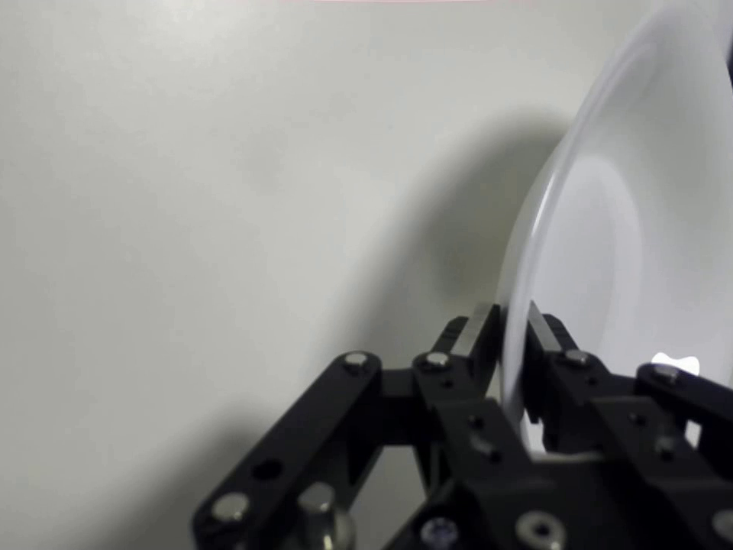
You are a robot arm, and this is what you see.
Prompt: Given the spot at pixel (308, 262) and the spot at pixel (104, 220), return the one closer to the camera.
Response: spot at pixel (104, 220)

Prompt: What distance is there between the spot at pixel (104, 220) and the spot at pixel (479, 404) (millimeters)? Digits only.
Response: 109

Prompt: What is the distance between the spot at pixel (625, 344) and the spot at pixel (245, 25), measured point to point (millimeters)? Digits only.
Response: 209

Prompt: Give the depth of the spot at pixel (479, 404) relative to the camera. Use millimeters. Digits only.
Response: 102

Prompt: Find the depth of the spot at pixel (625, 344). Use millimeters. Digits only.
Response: 241

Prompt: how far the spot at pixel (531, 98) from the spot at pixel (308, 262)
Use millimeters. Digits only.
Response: 130

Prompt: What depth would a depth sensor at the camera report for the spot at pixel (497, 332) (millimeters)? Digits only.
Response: 156

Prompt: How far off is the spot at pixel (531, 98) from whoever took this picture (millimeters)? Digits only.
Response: 229

